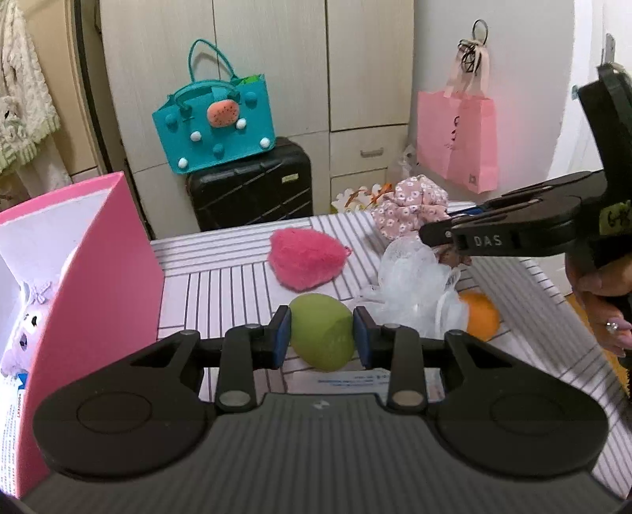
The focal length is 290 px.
The actual distance between the striped counter at <221, 285> and the green sponge at <322, 336> is close to 13.5 centimeters.
Depth-wise, the spot at pixel <525, 343> exceeds the green sponge at <322, 336> by 4.5 centimeters.
A string stretched from the spot at pixel <236, 26> to the spot at pixel <565, 160> would measure 96.2 centimeters.
Between the spot at pixel <443, 235> and the striped counter at <221, 285>, the nearer to the camera turns out to be the spot at pixel <443, 235>.
Of the spot at pixel <565, 160> and the spot at pixel <362, 36>, the one sitting further away is the spot at pixel <362, 36>.
In the comparison between the spot at pixel <81, 245> and the spot at pixel <236, 26>, the closer to the camera is the spot at pixel <81, 245>.
From the lens, the spot at pixel <133, 243> is about 19.0 centimeters away.
